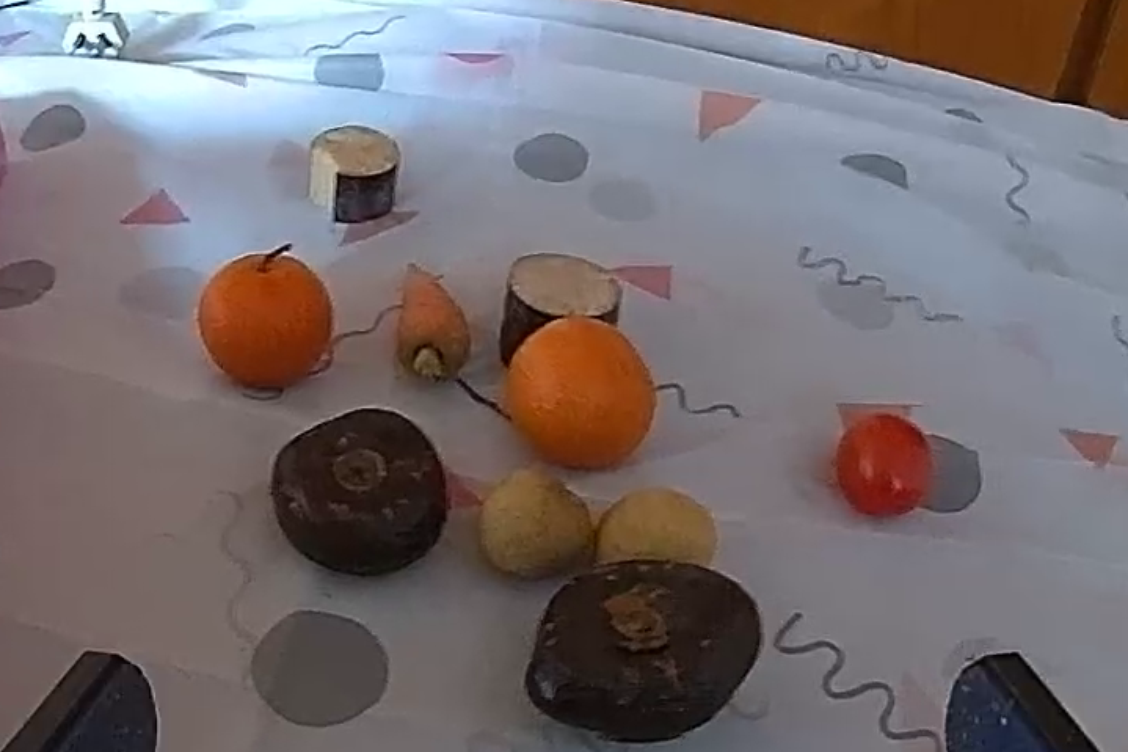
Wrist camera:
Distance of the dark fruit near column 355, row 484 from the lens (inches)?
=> 8.7 in
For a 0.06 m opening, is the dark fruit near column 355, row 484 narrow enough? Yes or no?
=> yes
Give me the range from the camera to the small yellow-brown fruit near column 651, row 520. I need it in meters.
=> 0.226 m
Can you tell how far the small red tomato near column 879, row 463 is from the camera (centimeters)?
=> 25.4 cm
